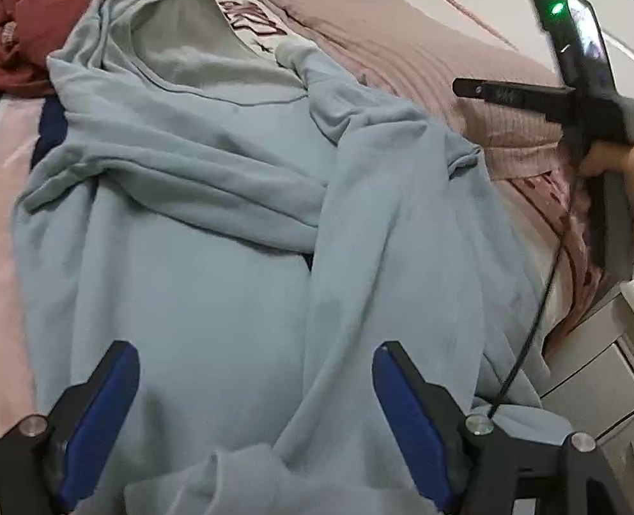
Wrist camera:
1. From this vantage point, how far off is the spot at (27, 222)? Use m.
Around 0.152 meters.
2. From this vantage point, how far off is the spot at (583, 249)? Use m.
Around 0.342 meters.
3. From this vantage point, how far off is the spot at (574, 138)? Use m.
Around 0.219 meters.
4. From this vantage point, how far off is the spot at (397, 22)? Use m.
Around 0.494 meters.
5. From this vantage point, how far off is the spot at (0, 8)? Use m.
Around 0.213 meters.
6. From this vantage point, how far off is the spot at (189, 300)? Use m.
Around 0.159 meters.
